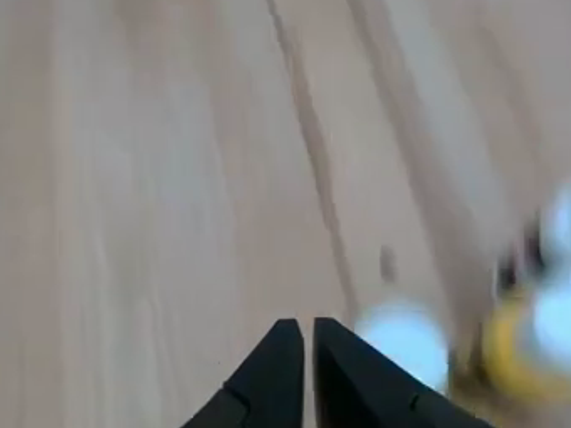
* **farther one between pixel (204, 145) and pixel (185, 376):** Pixel (204, 145)
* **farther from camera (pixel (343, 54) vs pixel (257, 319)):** Pixel (343, 54)
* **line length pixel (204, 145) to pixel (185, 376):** 12.7 centimetres
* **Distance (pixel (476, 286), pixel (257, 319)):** 10.5 centimetres
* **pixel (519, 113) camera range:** 30.8 centimetres
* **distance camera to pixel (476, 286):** 26.4 centimetres
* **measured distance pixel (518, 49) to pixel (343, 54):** 10.1 centimetres
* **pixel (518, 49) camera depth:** 32.8 centimetres
